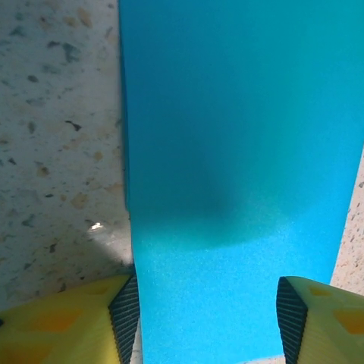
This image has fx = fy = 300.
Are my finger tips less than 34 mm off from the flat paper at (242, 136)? no
